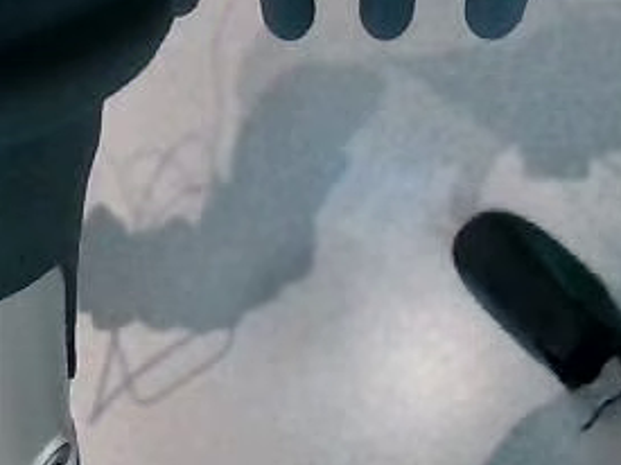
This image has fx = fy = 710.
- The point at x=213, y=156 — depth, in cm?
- I'd say 60.1 cm.
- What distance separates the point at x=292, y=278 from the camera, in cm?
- That's 58.4 cm.
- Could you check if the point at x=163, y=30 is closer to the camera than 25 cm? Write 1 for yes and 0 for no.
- 1
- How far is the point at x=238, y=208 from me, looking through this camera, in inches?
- About 23.4 in.
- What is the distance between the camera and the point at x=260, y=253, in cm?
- I'd estimate 59.2 cm.
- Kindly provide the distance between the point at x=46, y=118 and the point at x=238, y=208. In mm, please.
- Roughly 507 mm in a straight line.
